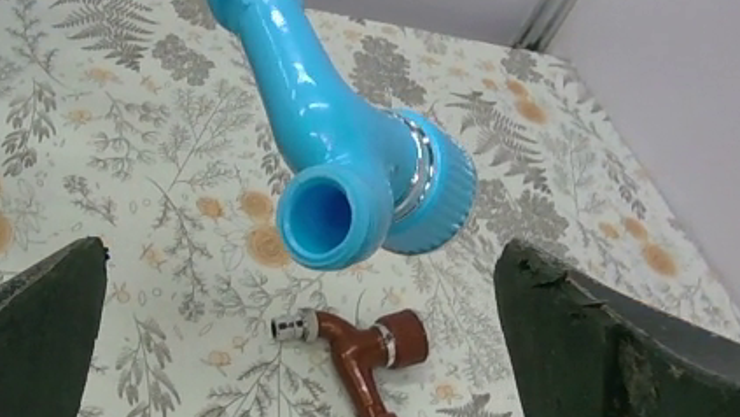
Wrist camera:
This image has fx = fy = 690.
Relative to the gripper, is the bright blue faucet @ 383,181 on the right or the left in this photo?
[A] left
[B] right
[B]
With respect to the camera, is the bright blue faucet @ 383,181 moved farther or closer when it's brought to the red-brown faucet @ 394,344?
[A] closer
[B] farther
[B]
Is the gripper to the left or right of the red-brown faucet @ 394,344 in the image?
[A] left
[B] right
[A]
